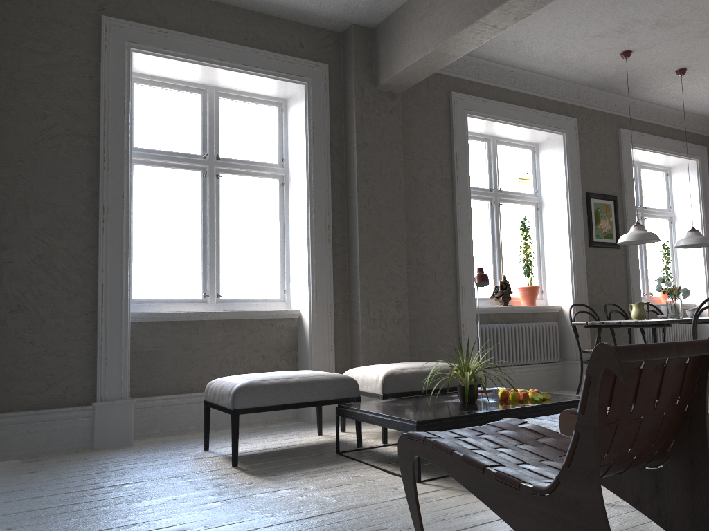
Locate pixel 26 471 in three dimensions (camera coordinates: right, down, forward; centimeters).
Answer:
(-199, 116, 344)

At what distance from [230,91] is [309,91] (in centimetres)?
67

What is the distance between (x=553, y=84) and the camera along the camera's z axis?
6.61 metres

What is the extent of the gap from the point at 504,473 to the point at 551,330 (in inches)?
193

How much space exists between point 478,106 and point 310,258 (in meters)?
2.42

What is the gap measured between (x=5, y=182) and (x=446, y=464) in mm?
3432

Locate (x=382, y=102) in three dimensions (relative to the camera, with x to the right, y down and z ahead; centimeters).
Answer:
(1, -140, 526)

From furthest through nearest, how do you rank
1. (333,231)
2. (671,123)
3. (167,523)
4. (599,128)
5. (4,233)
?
(671,123) > (599,128) > (333,231) > (4,233) > (167,523)

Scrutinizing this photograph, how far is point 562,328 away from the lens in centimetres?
666

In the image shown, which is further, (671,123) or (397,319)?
(671,123)

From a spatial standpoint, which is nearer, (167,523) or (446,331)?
(167,523)

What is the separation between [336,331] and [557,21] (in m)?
3.24

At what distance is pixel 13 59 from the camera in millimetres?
3998

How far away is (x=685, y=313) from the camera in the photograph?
796cm

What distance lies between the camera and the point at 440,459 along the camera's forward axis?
6.74 ft

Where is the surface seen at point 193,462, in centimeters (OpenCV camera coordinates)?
(-109, 115, 355)

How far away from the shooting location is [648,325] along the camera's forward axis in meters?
5.33

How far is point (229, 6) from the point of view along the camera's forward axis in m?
4.82

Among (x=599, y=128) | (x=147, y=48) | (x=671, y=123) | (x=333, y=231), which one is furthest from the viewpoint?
(x=671, y=123)

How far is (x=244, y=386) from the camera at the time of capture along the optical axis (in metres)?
3.50

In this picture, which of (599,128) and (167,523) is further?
(599,128)

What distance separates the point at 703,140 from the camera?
26.8 feet

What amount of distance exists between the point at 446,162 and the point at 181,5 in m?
2.63
